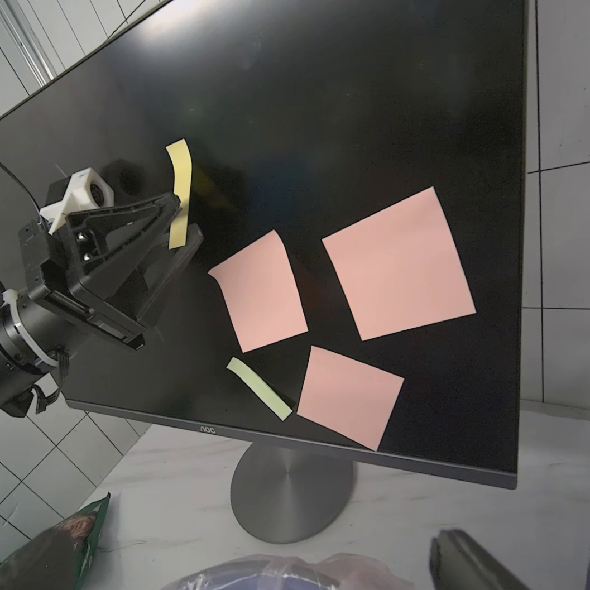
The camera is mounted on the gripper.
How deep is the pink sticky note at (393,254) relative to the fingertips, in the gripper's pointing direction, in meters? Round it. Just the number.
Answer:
0.19
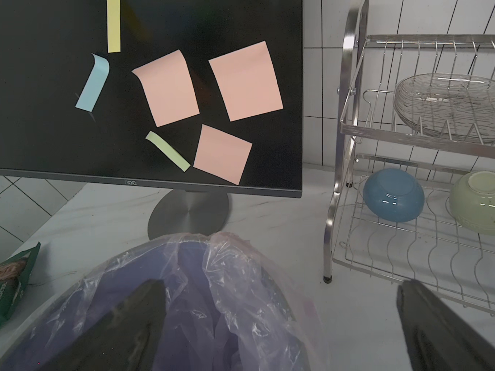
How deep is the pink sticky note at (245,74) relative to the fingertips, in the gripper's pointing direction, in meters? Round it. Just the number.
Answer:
0.25
